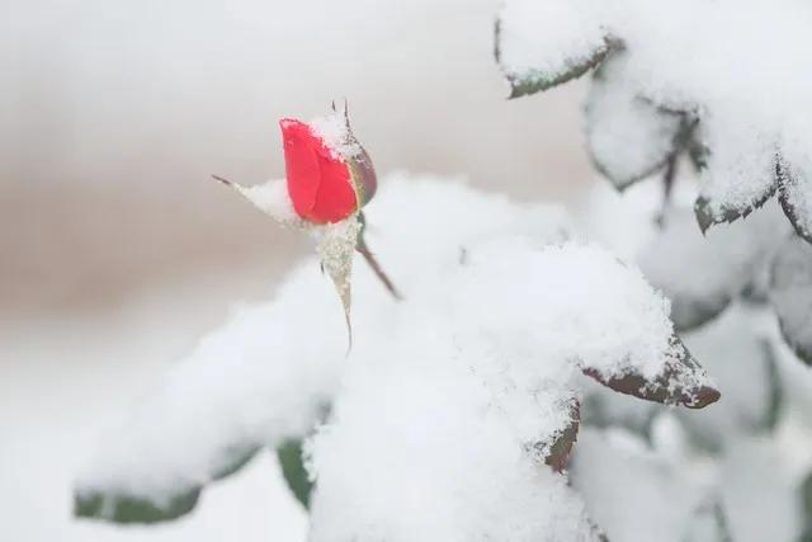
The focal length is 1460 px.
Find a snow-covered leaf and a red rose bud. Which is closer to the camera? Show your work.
Snow-covered leaf: pixel (217, 411), depth ≈ 41.7 cm
Red rose bud: pixel (326, 169), depth ≈ 36.1 cm
Comparison: 36.1 < 41.7
Closer to the camera: red rose bud
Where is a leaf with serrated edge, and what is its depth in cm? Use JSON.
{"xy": [666, 382], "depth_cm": 34.4}
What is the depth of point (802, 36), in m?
0.367
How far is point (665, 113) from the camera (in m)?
0.377
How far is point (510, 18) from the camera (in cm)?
37.5
